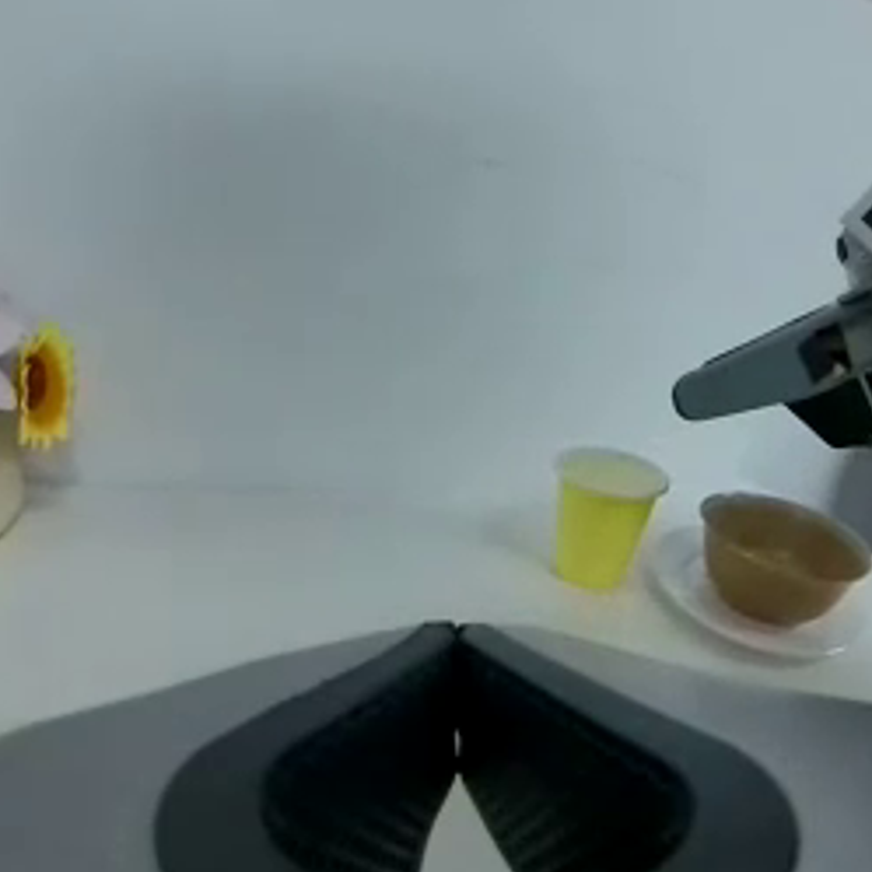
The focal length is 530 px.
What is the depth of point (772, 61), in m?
0.42
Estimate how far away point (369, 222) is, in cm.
37.1
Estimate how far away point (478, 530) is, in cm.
38.1
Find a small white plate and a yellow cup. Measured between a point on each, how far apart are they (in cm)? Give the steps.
Small white plate: at (677, 590), depth ≈ 31.1 cm
Yellow cup: at (604, 520), depth ≈ 30.8 cm
Offset in the image plane ≈ 7.3 cm
Depth offset = 31.1 − 30.8 = 0.3 cm
Straight-line distance = √(offset in the image plane² + depth offset²) = √(7.3² + 0.3²) = 7.3 cm
